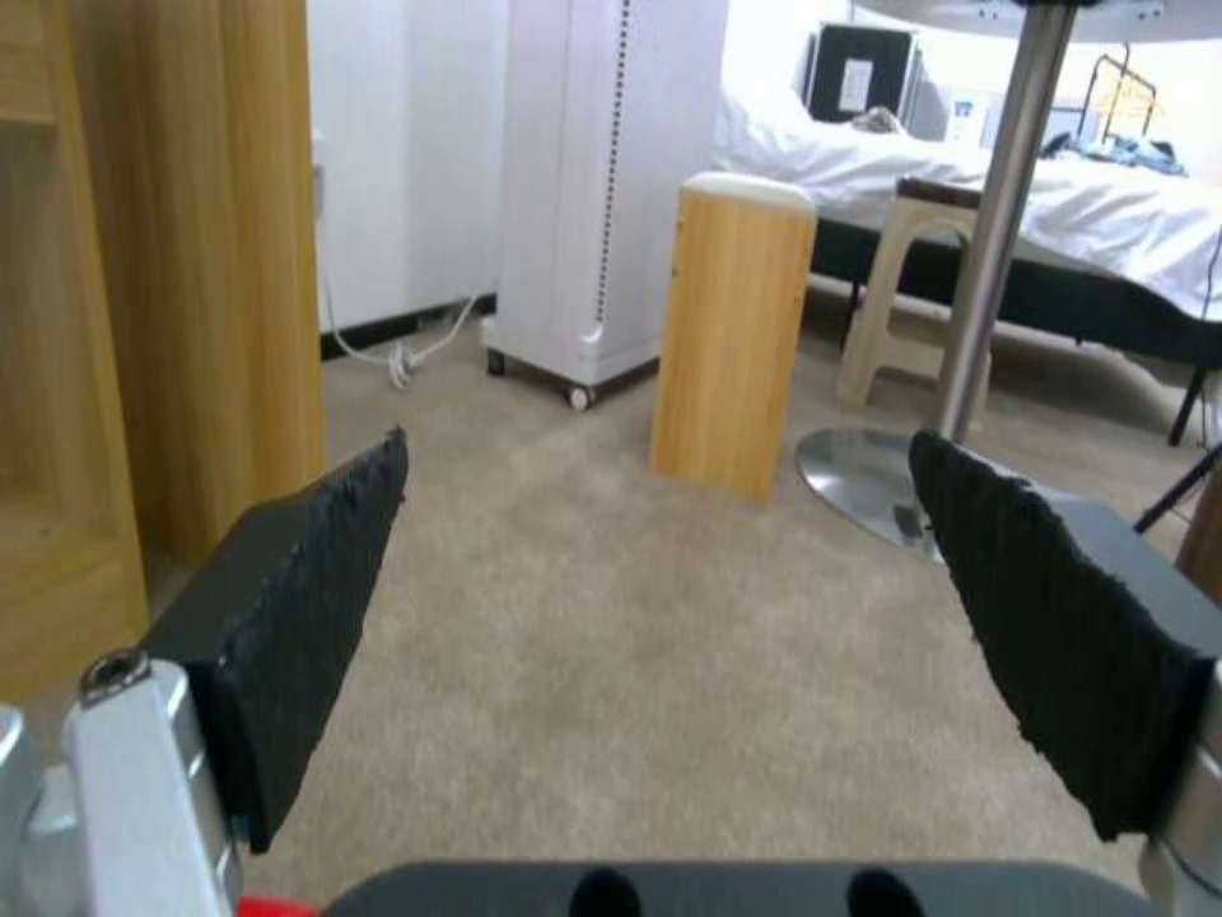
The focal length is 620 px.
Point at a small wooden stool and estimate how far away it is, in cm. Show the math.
Pixel: (745, 240)
Edges: (667, 325), (796, 344)
Span in pixels = sqrt((796 - 667)^2 + (344 - 325)^2) = 130 px
Actual span ≈ 22.9 cm
Distance = focal length * actual span / span in pixels = 620 * 22.9 / 130 = 109.2 cm
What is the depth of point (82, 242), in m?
0.551
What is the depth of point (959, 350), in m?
1.173
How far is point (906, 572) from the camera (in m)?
1.019
